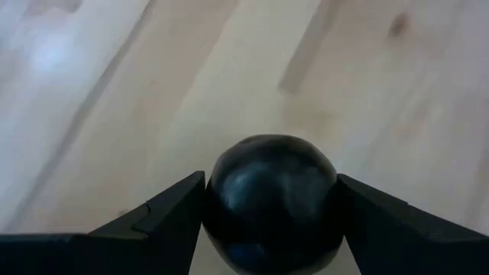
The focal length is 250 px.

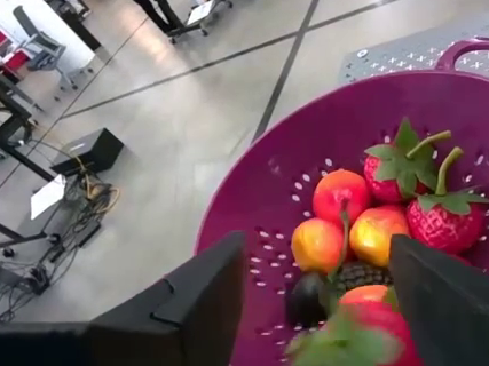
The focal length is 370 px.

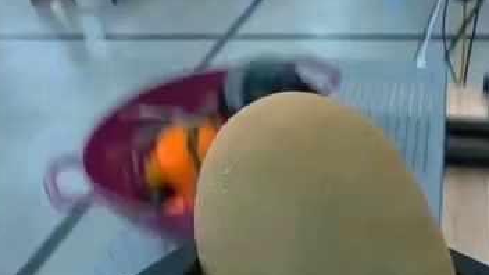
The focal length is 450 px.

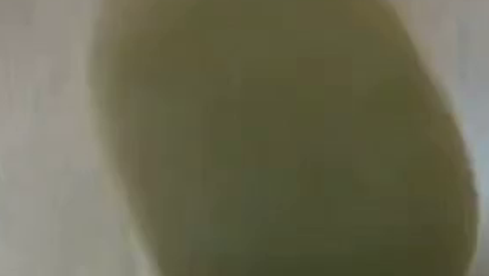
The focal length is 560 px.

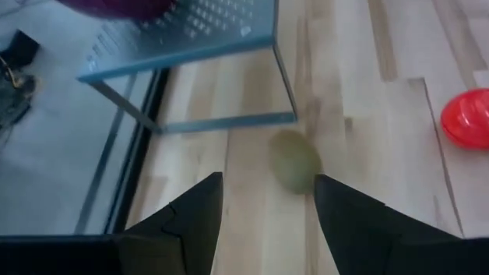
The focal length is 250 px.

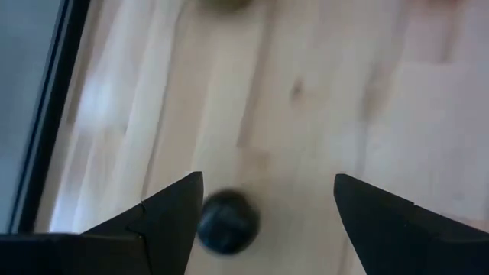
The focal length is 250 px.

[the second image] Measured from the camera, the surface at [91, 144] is 299 cm away.
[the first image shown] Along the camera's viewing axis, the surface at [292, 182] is 8 cm out.
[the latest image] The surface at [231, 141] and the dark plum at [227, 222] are 8 cm apart.
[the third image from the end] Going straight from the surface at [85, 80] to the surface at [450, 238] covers 8 cm.
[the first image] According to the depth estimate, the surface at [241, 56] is 14 cm from the camera.
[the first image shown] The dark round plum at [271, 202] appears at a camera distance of 8 cm.
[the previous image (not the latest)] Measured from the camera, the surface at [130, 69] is 25 cm away.
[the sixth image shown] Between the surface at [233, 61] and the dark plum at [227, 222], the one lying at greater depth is the surface at [233, 61].
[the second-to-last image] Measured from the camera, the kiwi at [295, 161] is 25 cm away.
